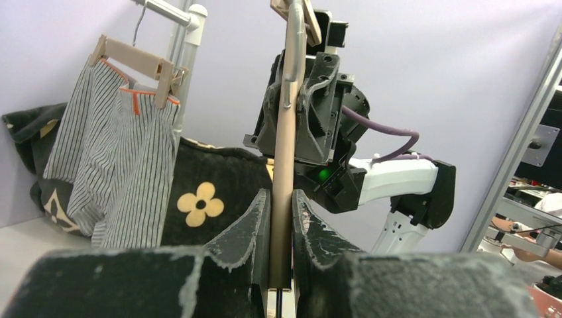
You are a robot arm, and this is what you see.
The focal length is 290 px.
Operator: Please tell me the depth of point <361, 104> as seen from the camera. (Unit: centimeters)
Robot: Close to 34.3 centimeters.
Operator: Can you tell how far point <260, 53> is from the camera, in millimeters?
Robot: Approximately 879 millimeters.
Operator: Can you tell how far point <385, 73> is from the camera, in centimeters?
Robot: Somewhere near 77.4 centimeters.
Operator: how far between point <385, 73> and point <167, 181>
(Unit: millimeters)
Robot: I get 631 millimeters.
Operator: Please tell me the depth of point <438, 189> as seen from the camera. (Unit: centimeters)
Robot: Estimated at 48.3 centimeters.
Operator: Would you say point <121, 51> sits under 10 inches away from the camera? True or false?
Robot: False
